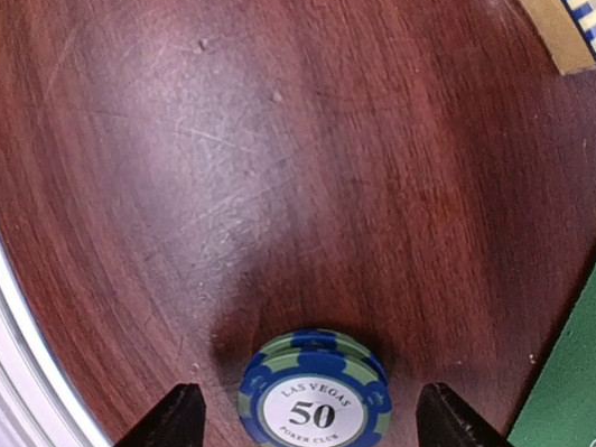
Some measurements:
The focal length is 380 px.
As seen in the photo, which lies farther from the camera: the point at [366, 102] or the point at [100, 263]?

point at [100, 263]

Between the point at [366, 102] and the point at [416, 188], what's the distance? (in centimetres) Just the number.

2.4

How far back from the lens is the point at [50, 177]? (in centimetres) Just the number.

10.0

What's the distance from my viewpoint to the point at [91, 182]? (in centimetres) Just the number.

9.9

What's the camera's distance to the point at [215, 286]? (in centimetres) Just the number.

10.1

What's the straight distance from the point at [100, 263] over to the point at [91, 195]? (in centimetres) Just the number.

2.1

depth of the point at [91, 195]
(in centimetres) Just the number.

10.0

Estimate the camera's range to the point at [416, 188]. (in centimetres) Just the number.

8.8

